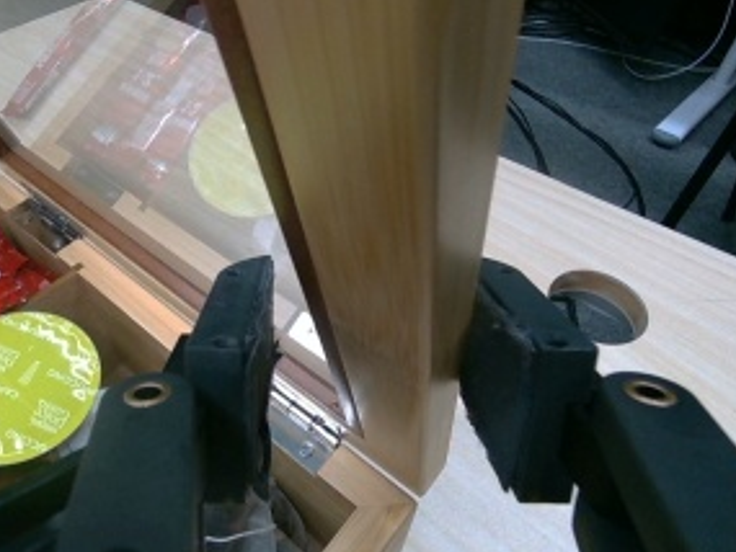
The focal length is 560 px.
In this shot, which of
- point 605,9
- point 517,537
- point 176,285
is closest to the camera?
point 176,285

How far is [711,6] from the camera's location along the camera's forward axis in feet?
5.576

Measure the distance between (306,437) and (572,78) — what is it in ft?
5.948

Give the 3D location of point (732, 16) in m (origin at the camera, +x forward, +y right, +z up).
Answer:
(1.660, 1.020, 0.733)

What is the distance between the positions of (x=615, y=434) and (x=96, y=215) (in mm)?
216

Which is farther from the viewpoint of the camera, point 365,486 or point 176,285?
point 176,285

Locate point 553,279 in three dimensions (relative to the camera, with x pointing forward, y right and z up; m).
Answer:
(0.322, 0.102, -0.002)

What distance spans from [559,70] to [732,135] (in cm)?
97.3

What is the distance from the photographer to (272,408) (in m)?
0.177

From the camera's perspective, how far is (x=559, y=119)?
62.76 inches

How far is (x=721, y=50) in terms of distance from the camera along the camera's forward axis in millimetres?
1723

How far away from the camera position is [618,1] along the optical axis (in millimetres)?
1620

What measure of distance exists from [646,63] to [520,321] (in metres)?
2.020

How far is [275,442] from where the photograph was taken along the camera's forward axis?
0.562 ft

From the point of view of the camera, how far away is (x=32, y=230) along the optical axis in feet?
0.727

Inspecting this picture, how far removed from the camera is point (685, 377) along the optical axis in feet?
0.933

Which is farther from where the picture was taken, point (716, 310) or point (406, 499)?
point (716, 310)

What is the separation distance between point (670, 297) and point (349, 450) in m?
0.228

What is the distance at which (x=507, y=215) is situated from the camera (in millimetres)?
356

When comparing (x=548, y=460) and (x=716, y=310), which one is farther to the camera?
(x=716, y=310)

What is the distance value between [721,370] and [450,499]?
6.05 inches

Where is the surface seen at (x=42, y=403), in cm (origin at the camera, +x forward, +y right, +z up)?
(17.2, -10.5, -4.1)

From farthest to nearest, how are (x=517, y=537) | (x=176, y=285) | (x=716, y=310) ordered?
(x=716, y=310)
(x=517, y=537)
(x=176, y=285)
